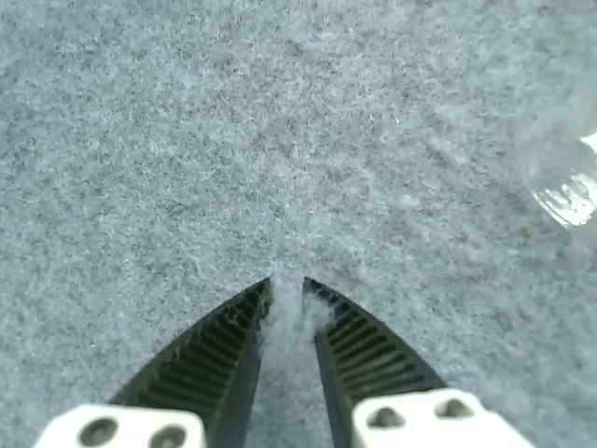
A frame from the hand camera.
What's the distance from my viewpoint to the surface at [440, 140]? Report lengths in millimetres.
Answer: 143 mm.
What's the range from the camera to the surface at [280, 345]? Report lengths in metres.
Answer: 0.141 m.
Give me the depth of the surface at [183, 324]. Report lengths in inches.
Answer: 5.8 in.
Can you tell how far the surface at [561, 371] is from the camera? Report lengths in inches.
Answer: 5.0 in.
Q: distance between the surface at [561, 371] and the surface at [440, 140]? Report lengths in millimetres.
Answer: 80 mm.
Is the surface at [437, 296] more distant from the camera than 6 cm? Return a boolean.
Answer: True
